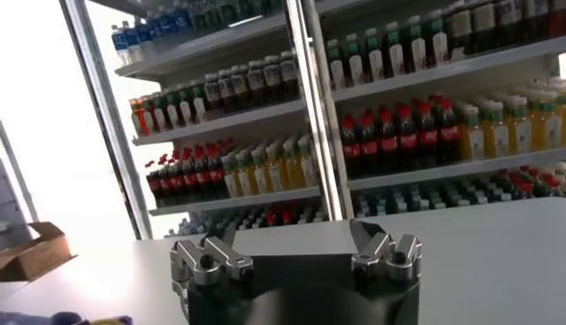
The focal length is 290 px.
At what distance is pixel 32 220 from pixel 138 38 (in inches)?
96.72

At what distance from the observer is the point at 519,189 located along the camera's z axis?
41.30 inches

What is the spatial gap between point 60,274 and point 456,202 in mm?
1297

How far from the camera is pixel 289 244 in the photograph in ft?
2.04

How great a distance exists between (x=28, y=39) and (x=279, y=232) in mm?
2712

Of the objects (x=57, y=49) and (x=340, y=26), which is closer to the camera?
(x=340, y=26)

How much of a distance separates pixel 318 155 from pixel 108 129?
1012 mm

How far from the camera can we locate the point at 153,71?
4.985 feet

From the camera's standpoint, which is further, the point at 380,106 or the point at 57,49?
the point at 57,49

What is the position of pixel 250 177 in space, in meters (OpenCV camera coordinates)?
(-0.159, 0.048, 1.309)

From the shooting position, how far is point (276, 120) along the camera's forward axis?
60.41 inches

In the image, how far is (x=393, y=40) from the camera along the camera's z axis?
108.1 cm

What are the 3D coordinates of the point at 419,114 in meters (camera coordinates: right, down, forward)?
(0.500, -0.194, 1.095)

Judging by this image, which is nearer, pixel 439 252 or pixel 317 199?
pixel 439 252

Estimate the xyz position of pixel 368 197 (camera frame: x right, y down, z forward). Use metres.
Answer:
(0.379, 0.144, 1.356)

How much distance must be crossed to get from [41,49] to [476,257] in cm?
296.4

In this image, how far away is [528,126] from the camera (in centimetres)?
98.8

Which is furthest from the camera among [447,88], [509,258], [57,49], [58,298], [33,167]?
[33,167]

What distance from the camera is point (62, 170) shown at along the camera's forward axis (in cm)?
248.4

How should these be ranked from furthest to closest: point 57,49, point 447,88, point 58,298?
point 57,49
point 447,88
point 58,298

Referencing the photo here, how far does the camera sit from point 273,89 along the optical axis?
124.2 cm

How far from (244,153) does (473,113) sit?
908mm

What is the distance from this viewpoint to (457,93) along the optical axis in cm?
131.4
